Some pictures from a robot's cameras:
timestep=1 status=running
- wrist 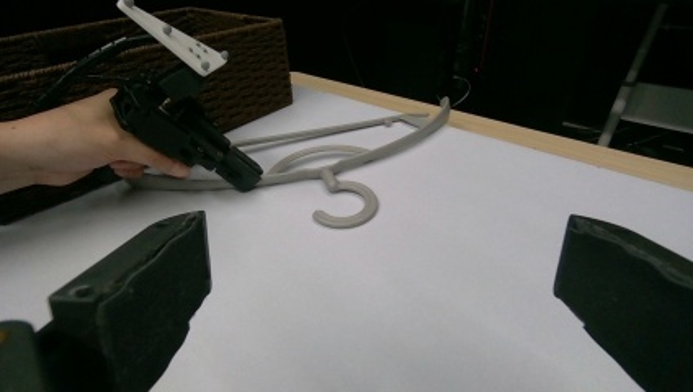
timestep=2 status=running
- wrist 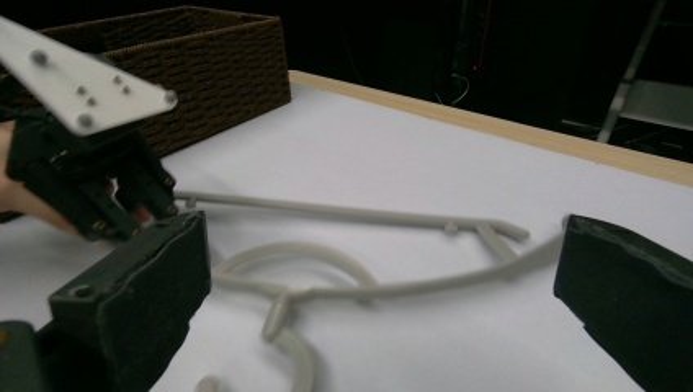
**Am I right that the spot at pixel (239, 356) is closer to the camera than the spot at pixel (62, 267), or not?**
yes

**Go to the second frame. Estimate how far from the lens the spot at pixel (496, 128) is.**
0.487 meters

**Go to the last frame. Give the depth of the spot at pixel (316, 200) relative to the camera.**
0.349 meters

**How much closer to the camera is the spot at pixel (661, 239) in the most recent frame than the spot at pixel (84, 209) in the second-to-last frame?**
0.081 meters

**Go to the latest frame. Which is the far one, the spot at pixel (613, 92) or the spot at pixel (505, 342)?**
the spot at pixel (613, 92)

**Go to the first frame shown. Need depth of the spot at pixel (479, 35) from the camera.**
1.685 meters

